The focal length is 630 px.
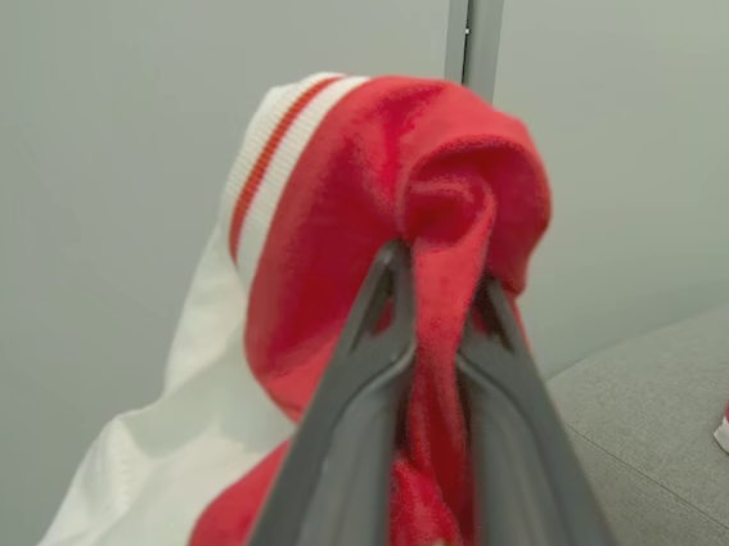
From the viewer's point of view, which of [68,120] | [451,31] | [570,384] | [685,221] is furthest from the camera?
[685,221]

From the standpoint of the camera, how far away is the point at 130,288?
61.8cm

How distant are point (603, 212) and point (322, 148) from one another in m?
0.96

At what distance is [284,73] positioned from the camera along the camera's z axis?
62.1 centimetres

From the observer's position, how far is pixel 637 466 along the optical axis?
515 millimetres

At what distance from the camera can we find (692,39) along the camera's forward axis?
0.94 m

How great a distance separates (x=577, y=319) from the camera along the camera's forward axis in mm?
1029

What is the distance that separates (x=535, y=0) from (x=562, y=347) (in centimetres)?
55.7

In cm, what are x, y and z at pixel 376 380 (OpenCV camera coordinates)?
(0.2, 1.3, 7.8)

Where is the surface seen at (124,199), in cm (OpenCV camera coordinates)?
(-21.8, -6.8, 58.7)

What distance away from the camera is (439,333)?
0.270ft

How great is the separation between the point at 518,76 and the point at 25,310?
618 millimetres

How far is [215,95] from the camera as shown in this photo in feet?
1.96

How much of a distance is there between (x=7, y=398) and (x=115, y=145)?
0.817ft

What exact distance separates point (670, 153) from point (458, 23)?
515mm

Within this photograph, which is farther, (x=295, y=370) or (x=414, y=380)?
(x=295, y=370)

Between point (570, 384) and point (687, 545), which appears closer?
point (687, 545)

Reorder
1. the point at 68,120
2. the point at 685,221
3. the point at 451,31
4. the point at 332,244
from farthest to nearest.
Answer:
the point at 685,221 > the point at 451,31 > the point at 68,120 > the point at 332,244

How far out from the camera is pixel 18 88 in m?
0.51

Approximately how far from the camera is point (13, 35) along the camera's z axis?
0.49m

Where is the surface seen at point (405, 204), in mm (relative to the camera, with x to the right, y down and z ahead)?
(6, -10, 90)

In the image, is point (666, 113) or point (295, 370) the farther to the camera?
point (666, 113)

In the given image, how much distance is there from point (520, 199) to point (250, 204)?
4.9 cm
